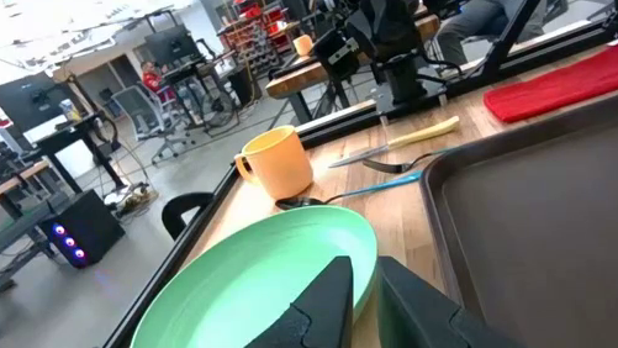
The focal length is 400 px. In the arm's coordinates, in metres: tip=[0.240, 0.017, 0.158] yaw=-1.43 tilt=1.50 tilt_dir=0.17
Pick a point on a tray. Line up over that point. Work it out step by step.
Tray: at (574, 204)
Where the gripper would land: below the picture
Offset right in the picture: about 0.159 m
Offset up in the picture: about 0.233 m
Picture right, in the arm's axes = (cos(yaw), sin(yaw)) = (cos(-1.43), sin(-1.43)) = (0.140, -0.990)
Picture up, in the arm's axes = (-sin(yaw), cos(yaw)) = (0.990, 0.140)
Move = offset right * picture right + offset up * picture up = 0.159 * (0.140, -0.990) + 0.233 * (0.990, 0.140) = (0.253, -0.125) m
New position = tip + move = (0.240, 0.017) + (0.253, -0.125) = (0.493, -0.108) m
Distance to move = sqrt(0.253^2 + (-0.125)^2) = 0.282 m
Lined up before the move (within 0.02 m)? 0.282 >= 0.02, so no
